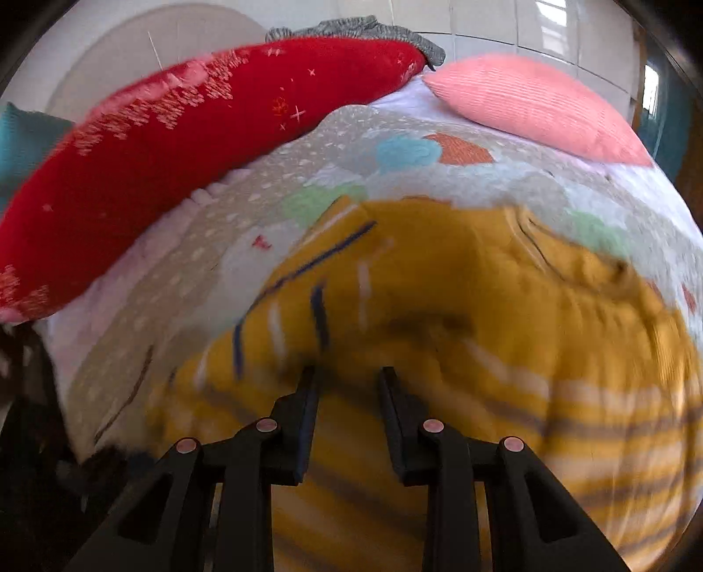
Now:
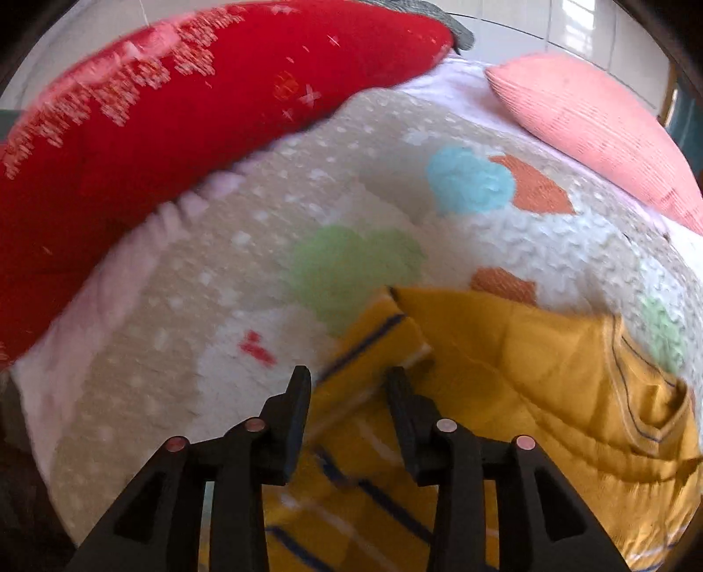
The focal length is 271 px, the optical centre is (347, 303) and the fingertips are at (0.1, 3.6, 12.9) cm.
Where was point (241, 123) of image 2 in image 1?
[251, 134]
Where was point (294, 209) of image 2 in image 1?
[289, 180]
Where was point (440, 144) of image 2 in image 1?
[387, 135]
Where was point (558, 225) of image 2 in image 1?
[478, 170]
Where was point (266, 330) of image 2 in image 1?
[270, 234]
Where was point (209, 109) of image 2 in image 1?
[230, 123]
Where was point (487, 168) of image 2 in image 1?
[420, 143]
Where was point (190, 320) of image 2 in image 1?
[218, 239]
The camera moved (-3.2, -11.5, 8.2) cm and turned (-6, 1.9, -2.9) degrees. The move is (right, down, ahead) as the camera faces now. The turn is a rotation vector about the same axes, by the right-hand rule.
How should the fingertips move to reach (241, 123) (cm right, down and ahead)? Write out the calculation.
Match in image 1: (251, 134)
Lens distortion: too large to triangulate
Estimated depth ≈ 21.6 cm
Right of the camera ≈ -10.8 cm
Down from the camera ≈ -18.3 cm
Offset = (right, down, depth) - fingertips = (-10.8, -18.3, 21.6) - (0.1, 3.6, 12.9) = (-10.9, -21.9, 8.7) cm
Between the fingers? no
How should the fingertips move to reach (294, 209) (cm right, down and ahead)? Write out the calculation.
Match in image 1: (289, 180)
Lens distortion: too large to triangulate
Estimated depth ≈ 20.9 cm
Right of the camera ≈ -4.3 cm
Down from the camera ≈ -7.7 cm
Offset = (right, down, depth) - fingertips = (-4.3, -7.7, 20.9) - (0.1, 3.6, 12.9) = (-4.4, -11.3, 8.0) cm
Between the fingers? no
